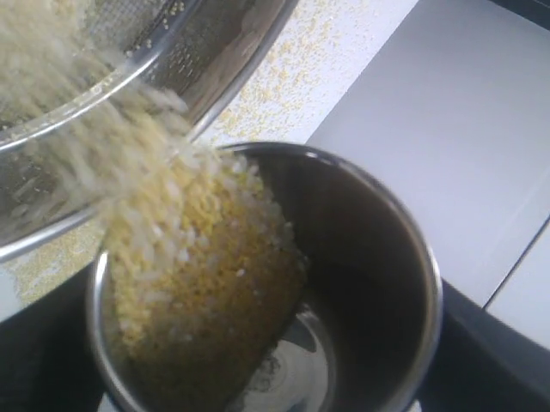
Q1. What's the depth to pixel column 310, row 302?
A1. Approx. 9.5 cm.

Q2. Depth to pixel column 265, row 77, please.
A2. Approx. 33.0 cm.

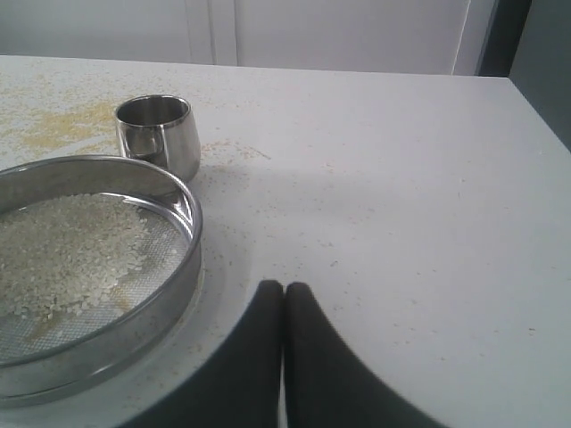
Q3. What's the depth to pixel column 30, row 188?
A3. Approx. 38.5 cm.

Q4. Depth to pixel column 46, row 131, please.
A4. Approx. 53.7 cm.

